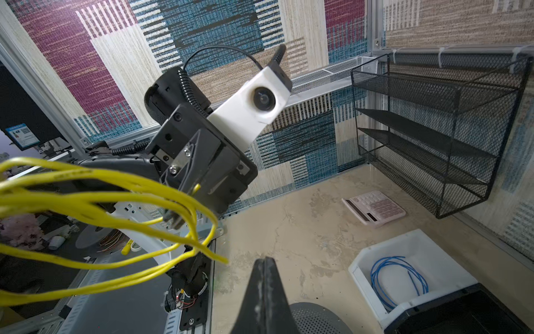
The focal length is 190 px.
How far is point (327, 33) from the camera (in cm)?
61.6
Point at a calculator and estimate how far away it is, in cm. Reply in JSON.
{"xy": [371, 206], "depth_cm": 58.9}
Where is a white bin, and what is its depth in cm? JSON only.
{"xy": [447, 277], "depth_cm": 38.0}
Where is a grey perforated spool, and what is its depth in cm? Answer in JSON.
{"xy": [316, 320], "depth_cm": 36.5}
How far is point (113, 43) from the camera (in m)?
0.533
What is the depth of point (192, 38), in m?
0.559
